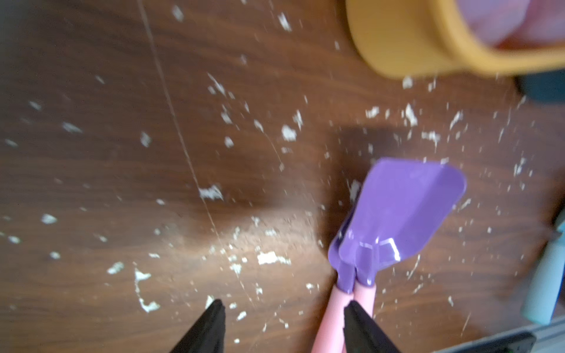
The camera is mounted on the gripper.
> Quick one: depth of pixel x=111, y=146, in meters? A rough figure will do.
It's roughly 0.11 meters from the lens.
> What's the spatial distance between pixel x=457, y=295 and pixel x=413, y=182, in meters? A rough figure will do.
I'd say 0.22 meters.
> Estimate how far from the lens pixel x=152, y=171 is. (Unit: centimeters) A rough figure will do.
12 centimeters.
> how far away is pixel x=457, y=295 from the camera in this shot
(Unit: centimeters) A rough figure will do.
Somewhere near 25 centimeters.
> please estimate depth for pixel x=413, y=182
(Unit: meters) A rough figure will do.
I'd estimate 0.13 meters.
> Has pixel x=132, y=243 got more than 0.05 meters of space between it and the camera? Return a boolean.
True
